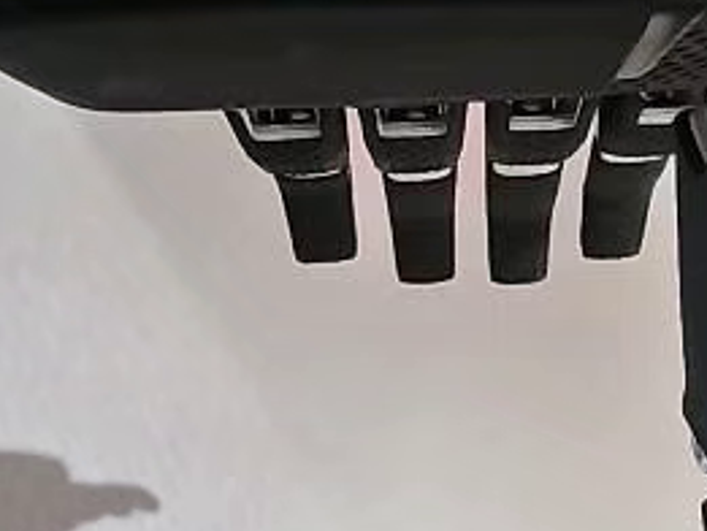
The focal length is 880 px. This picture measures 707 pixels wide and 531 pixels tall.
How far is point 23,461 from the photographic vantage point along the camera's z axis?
1.994 feet

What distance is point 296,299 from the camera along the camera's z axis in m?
0.804

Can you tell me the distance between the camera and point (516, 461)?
86.9 centimetres

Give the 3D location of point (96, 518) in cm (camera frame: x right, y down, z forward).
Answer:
(-17.3, 17.3, 61.6)

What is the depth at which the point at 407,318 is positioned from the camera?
873mm

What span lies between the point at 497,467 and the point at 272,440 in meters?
0.251

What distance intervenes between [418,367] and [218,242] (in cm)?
22.4

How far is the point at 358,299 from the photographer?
84.9cm

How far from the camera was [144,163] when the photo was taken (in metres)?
0.779

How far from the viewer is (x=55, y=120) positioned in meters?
0.748

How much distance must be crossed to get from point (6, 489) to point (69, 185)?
0.807 ft

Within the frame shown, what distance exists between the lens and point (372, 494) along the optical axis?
29.62 inches

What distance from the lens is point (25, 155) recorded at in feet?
2.357

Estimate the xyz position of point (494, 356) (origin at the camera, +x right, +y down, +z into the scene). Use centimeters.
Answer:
(15.1, 9.6, 91.9)

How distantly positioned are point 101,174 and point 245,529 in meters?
0.307

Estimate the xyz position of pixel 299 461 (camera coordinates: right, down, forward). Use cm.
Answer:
(-4.4, 16.2, 72.7)
